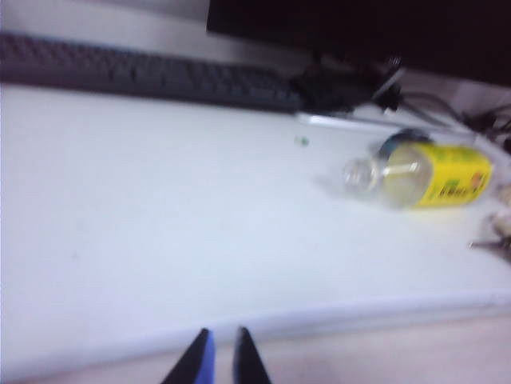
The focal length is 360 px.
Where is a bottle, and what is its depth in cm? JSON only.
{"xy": [423, 174], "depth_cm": 33.6}
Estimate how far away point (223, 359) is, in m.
0.248
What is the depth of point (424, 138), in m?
0.443
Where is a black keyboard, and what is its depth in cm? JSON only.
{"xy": [30, 60], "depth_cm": 39.1}
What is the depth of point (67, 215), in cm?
24.9
